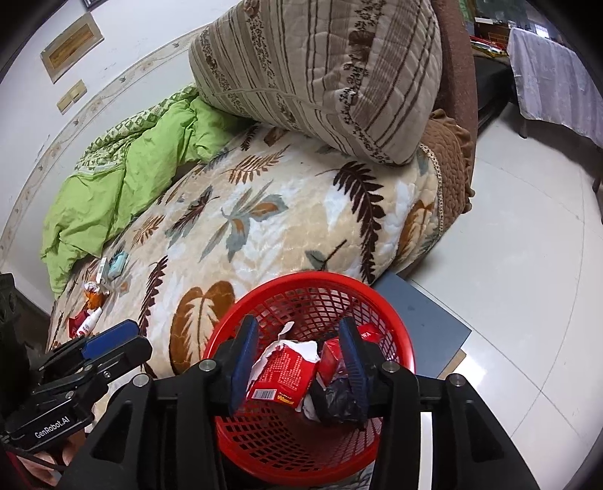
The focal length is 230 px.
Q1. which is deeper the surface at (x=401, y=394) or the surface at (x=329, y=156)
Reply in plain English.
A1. Depth comparison of the surface at (x=401, y=394) and the surface at (x=329, y=156): the farther is the surface at (x=329, y=156).

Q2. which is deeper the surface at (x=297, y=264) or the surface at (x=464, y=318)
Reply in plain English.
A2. Depth comparison of the surface at (x=297, y=264) and the surface at (x=464, y=318): the farther is the surface at (x=464, y=318).

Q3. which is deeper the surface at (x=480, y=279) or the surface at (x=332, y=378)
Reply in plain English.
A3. Depth comparison of the surface at (x=480, y=279) and the surface at (x=332, y=378): the farther is the surface at (x=480, y=279).

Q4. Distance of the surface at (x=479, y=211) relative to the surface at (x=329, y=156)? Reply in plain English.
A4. The real-world distance between the surface at (x=329, y=156) and the surface at (x=479, y=211) is approximately 69.7 cm.

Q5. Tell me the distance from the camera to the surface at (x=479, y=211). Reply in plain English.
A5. Along the camera's viewing axis, the surface at (x=479, y=211) is 66.5 cm out.

